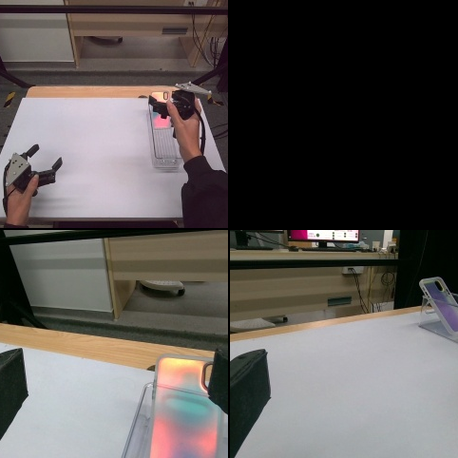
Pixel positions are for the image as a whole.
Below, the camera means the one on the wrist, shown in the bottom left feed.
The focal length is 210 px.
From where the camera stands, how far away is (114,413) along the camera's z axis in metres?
0.313

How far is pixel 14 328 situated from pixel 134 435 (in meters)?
0.459

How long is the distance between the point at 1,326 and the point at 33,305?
53.66 inches

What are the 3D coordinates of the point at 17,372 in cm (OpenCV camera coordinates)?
(-3.8, 1.2, 7.9)

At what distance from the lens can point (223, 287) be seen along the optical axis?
1.864 meters

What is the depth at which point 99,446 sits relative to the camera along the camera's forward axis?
0.906 feet

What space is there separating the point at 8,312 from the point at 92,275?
69.8 cm

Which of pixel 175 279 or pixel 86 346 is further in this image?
pixel 175 279

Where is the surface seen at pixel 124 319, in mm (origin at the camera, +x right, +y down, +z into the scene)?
(83, -192, 1649)

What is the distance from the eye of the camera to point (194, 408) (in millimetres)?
236

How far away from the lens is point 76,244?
134.6 cm

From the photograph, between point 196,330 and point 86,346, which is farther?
point 196,330

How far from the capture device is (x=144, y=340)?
56.25 inches

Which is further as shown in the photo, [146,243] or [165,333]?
[165,333]

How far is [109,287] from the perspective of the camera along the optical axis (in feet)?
4.886

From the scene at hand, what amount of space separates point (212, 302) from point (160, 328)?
0.527 m

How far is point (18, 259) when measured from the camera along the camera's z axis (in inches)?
61.99
